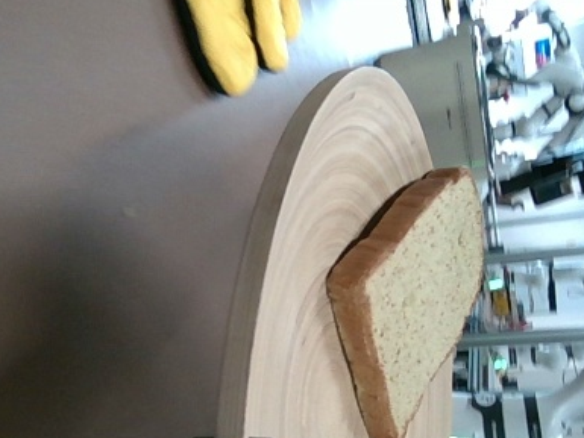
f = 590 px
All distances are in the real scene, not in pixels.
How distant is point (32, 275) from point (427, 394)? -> Just about 241 mm.
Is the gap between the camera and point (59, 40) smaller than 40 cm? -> yes
